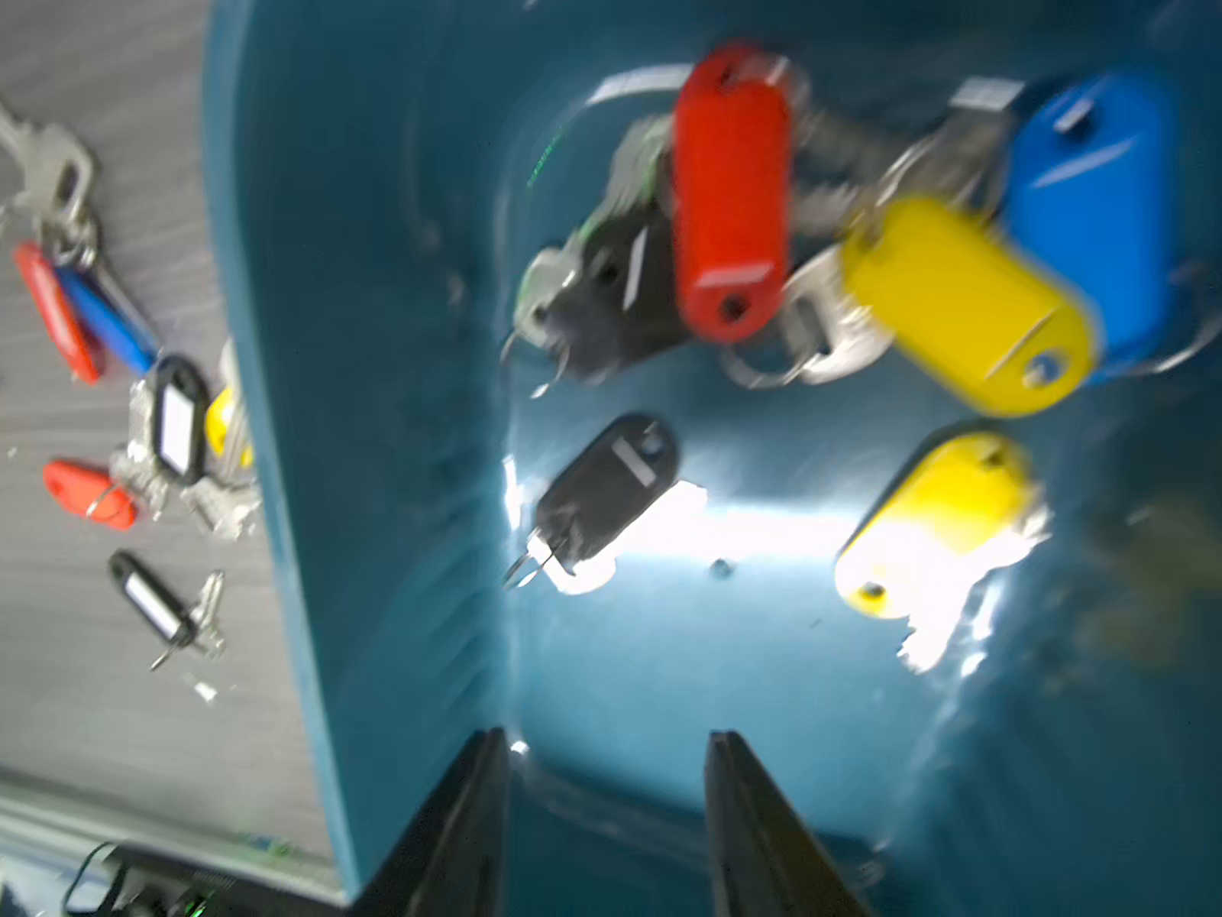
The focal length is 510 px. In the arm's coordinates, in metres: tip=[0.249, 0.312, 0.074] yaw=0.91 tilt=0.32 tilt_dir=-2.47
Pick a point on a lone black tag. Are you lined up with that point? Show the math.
Lone black tag: pixel (611, 483)
Going straight down, the gripper lands at: (687, 569)
Error right in the image ≈ -0.022 m
Error up in the image ≈ 0.025 m
Image right, in the arm's axes = (cos(yaw), sin(yaw)) = (cos(0.91), sin(0.91)) = (0.614, 0.790)
Image up, in the arm's axes = (-sin(yaw), cos(yaw)) = (-0.790, 0.614)
Move = error right × image right + error up × image up = -0.022 × (0.614, 0.790) + 0.025 × (-0.790, 0.614) = (-0.033, -0.002) m
Target = tip + move = (0.249, 0.312) + (-0.033, -0.002) = (0.216, 0.310) m
Length of the move = √((-0.033)² + (-0.002)²) = 0.033 m
Lined up (within 0.02 m)? 0.033 ≥ 0.02, so no
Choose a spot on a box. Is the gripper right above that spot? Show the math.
Box: pixel (764, 688)
Going straight down, the gripper lands at: (687, 569)
Error right in the image ≈ 0.025 m
Error up in the image ≈ -0.035 m
Image right, in the arm's axes = (cos(yaw), sin(yaw)) = (cos(0.91), sin(0.91)) = (0.614, 0.790)
Image up, in the arm's axes = (-sin(yaw), cos(yaw)) = (-0.790, 0.614)
Move = error right × image right + error up × image up = 0.025 × (0.614, 0.790) + (-0.035) × (-0.790, 0.614) = (0.043, -0.002) m
Target = tip + move = (0.249, 0.312) + (0.043, -0.002) = (0.292, 0.310) m
Length of the move = √(0.043² + (-0.002)²) = 0.043 m
Lined up (within 0.02 m)? 0.043 ≥ 0.02, so no
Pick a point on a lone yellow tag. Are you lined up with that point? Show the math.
Lone yellow tag: pixel (940, 516)
Going straight down, the gripper lands at: (687, 569)
Error right in the image ≈ 0.058 m
Error up in the image ≈ 0.028 m
Image right, in the arm's axes = (cos(yaw), sin(yaw)) = (cos(0.91), sin(0.91)) = (0.614, 0.790)
Image up, in the arm's axes = (-sin(yaw), cos(yaw)) = (-0.790, 0.614)
Move = error right × image right + error up × image up = 0.058 × (0.614, 0.790) + 0.028 × (-0.790, 0.614) = (0.013, 0.063) m
Target = tip + move = (0.249, 0.312) + (0.013, 0.063) = (0.262, 0.375) m
Length of the move = √(0.013² + 0.063²) = 0.064 m
Lined up (within 0.02 m)? 0.064 ≥ 0.02, so no
